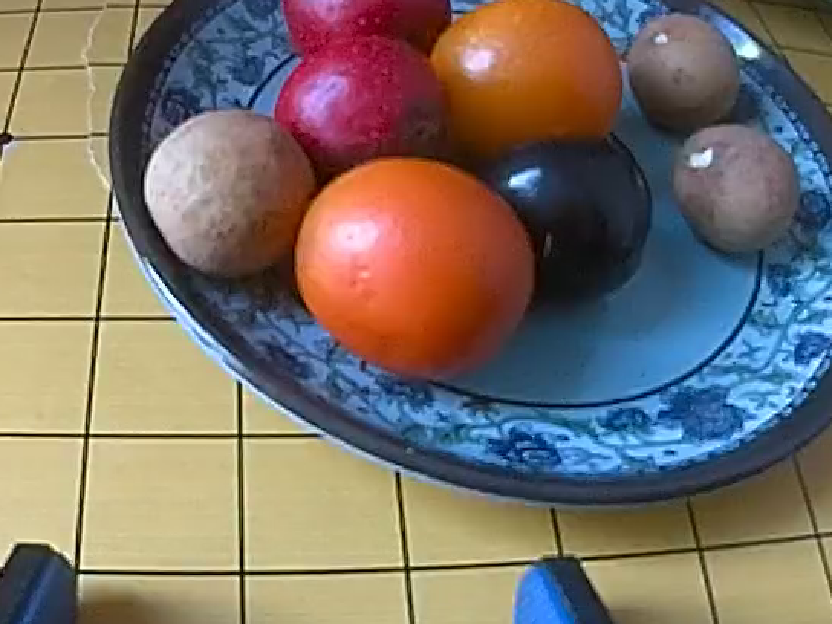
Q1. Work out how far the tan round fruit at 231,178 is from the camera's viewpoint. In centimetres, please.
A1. I'd estimate 13.5 centimetres.

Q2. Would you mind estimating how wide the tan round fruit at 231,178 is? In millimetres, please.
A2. Probably around 25 millimetres.

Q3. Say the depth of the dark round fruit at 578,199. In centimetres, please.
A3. Estimated at 13.9 centimetres.

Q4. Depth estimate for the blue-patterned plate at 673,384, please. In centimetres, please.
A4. 14.6 centimetres.

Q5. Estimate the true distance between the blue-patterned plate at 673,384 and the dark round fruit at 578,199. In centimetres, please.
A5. Best guess: 3.6 centimetres.

